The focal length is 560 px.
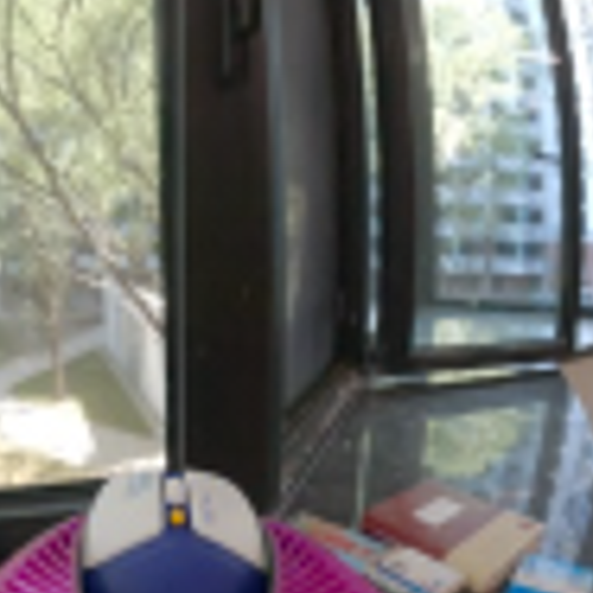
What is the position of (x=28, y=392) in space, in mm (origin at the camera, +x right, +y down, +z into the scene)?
(-312, 113, 598)

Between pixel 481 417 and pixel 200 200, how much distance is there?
0.826 meters

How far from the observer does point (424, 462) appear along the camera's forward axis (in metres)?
0.920

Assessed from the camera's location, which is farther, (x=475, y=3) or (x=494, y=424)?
(x=475, y=3)

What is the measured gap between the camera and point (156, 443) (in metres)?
0.679

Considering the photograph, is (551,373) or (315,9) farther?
(551,373)

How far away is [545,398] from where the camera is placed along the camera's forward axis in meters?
1.244

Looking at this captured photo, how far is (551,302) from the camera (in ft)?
4.967

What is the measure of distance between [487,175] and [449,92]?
0.237 m

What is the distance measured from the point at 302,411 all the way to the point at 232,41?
0.731 meters

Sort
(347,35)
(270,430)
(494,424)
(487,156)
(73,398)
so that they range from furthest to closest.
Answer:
1. (487,156)
2. (347,35)
3. (494,424)
4. (270,430)
5. (73,398)

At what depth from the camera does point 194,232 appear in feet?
1.879

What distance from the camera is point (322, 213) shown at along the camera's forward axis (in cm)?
119.0

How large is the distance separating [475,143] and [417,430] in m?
0.768

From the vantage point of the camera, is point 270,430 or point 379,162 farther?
point 379,162

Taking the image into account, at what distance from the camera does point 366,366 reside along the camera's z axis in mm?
1385

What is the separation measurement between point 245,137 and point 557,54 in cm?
129.6

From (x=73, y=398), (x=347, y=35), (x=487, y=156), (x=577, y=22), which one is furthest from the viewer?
(x=577, y=22)

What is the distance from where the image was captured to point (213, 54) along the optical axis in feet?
1.789

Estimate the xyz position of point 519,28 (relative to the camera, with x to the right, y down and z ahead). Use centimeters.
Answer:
(68.3, -75.4, 137.5)

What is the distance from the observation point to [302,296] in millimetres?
1080

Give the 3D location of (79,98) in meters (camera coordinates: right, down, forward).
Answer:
(-0.243, -0.235, 0.589)

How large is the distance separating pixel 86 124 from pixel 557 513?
32.90 inches
